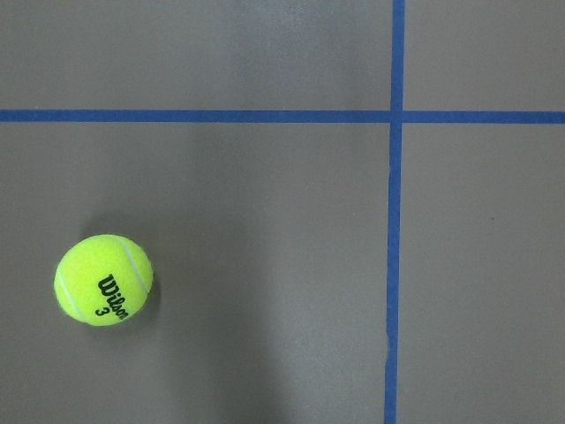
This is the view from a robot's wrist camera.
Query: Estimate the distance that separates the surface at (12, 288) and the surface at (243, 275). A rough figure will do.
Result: 8 inches
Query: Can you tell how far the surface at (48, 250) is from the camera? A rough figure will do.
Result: 14 inches
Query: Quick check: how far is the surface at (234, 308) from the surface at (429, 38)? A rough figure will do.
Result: 11 inches
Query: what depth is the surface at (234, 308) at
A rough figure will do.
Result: 14 inches
